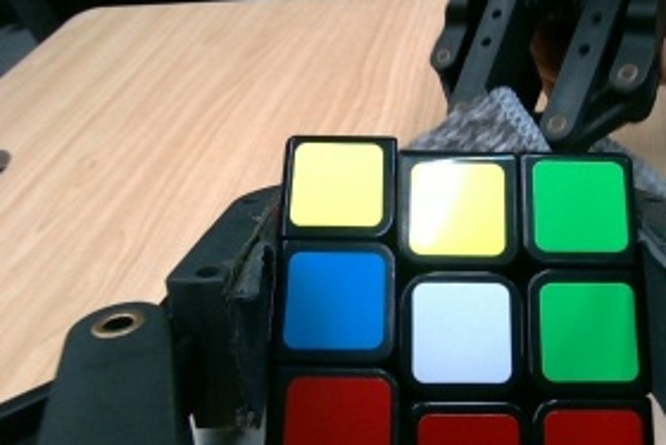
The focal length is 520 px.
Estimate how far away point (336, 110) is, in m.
0.366
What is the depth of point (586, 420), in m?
0.080
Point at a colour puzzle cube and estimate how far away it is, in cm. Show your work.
Pixel: (457, 408)
Opposite edges: (274, 328), (643, 328)
Size in pixels = 643 - 274 = 369 px
Real size: about 6.0 cm
Depth = focal length * real size / size in pixels = 520 * 6.0 / 369 = 8.5 cm
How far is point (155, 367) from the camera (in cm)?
6.2
